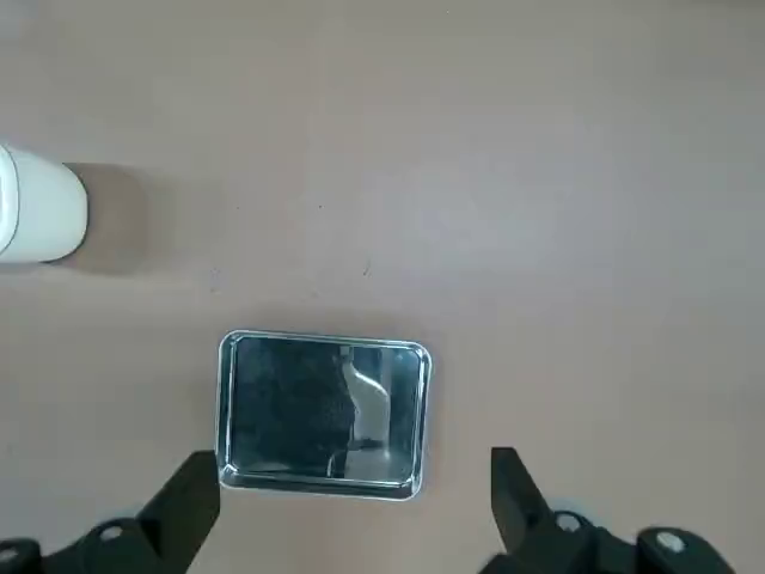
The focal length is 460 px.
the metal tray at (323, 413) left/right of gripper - Left
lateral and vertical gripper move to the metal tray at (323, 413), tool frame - Left 70 millimetres, down 152 millimetres
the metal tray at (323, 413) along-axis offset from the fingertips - 416 millimetres
